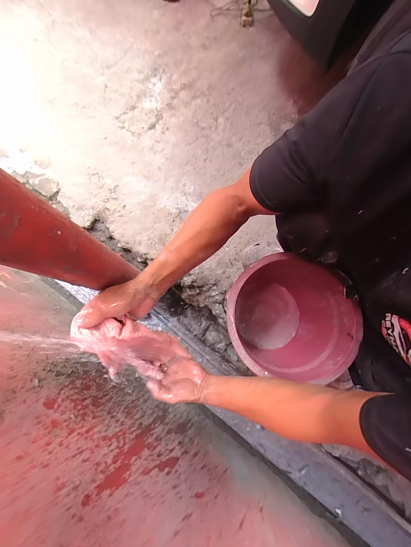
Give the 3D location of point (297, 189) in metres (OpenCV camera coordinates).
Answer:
(0.109, -0.100, 0.236)

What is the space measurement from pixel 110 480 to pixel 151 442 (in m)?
0.167

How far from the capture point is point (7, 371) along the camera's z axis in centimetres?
41.6

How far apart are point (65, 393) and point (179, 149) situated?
85.8cm

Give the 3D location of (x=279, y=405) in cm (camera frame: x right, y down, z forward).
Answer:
(12.1, 21.8, 32.7)

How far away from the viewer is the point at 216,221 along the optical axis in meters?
0.331

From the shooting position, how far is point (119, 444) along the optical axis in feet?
1.481

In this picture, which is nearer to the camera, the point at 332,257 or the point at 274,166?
the point at 274,166

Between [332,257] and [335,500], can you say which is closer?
[332,257]

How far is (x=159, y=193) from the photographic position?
72.2 centimetres

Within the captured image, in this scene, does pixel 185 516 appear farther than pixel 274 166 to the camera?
Yes

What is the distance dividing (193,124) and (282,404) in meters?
0.979

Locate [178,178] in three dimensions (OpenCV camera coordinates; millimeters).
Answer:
(-101, -354, 738)

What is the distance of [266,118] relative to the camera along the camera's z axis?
31.65 inches

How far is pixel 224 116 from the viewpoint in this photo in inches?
31.08

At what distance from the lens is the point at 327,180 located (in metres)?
0.194

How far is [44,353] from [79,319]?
345 millimetres

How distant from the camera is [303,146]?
0.210 m

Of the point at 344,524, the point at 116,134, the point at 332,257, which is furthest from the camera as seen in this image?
the point at 344,524

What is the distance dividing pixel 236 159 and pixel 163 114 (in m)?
0.384

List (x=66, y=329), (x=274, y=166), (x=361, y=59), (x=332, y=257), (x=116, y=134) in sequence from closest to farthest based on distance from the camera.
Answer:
(x=274, y=166)
(x=332, y=257)
(x=361, y=59)
(x=66, y=329)
(x=116, y=134)

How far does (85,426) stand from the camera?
43.0 cm

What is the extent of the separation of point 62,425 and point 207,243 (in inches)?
18.19
